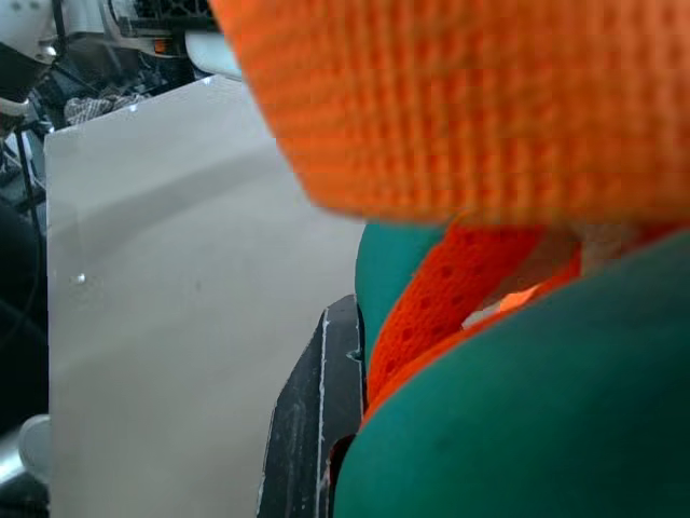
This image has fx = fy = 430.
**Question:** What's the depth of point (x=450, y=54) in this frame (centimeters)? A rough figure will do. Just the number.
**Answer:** 6

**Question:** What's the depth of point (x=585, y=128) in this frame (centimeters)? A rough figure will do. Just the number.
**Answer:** 6

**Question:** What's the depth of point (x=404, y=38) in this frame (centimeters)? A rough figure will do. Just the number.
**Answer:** 6

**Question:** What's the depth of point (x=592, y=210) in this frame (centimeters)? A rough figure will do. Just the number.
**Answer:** 6

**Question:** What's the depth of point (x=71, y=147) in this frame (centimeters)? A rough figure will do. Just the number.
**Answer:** 60

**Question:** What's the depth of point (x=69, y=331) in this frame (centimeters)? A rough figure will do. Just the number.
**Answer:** 33

